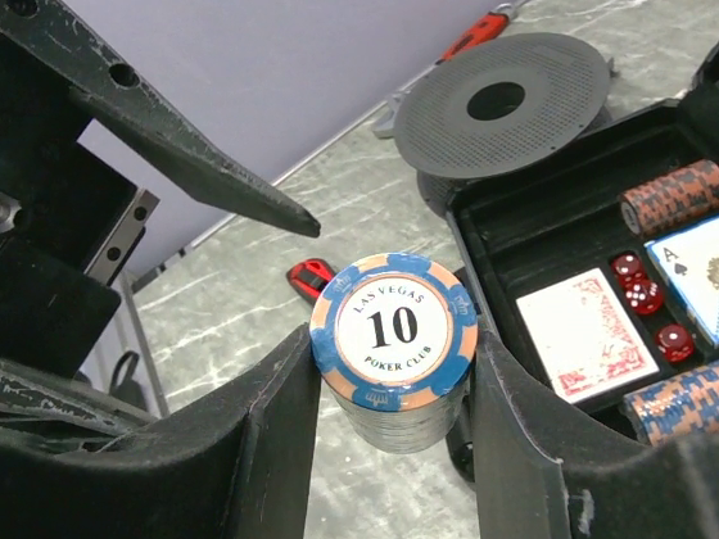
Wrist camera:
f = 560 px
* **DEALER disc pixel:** Not found.
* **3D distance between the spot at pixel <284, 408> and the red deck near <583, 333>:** 0.308 metres.
